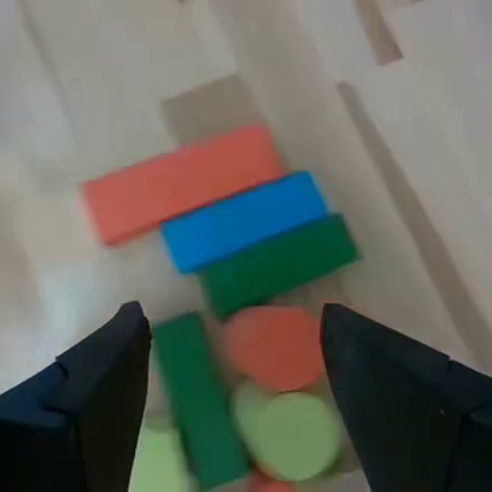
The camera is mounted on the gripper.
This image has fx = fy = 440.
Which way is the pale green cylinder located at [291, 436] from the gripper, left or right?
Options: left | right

right

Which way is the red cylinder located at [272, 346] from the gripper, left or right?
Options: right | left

right

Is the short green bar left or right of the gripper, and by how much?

Left 0.9 cm

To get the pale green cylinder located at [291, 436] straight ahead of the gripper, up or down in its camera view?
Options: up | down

down

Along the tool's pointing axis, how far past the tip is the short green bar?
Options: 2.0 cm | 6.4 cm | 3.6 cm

6.4 cm

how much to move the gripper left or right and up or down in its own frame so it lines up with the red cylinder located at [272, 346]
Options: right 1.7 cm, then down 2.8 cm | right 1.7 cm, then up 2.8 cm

right 1.7 cm, then down 2.8 cm

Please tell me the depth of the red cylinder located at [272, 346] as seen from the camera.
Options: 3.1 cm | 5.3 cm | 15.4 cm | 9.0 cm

15.4 cm

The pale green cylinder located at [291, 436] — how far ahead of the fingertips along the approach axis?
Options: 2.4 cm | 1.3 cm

2.4 cm

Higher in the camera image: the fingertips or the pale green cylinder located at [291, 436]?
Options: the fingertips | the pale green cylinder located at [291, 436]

the fingertips

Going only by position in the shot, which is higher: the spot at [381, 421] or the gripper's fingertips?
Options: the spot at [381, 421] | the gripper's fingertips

the gripper's fingertips

